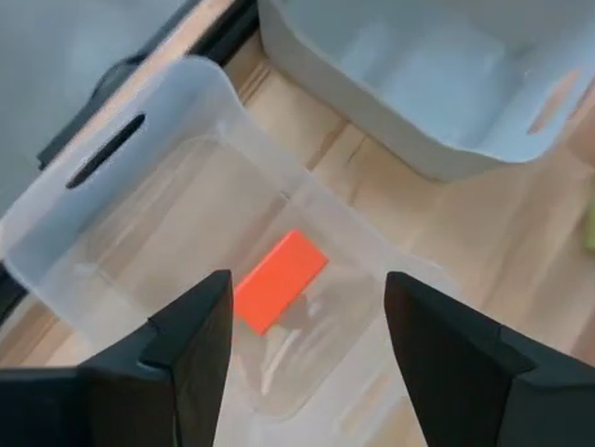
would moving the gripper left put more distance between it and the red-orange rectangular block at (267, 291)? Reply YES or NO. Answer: NO
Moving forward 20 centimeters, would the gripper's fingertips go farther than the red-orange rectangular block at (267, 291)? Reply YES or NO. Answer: YES
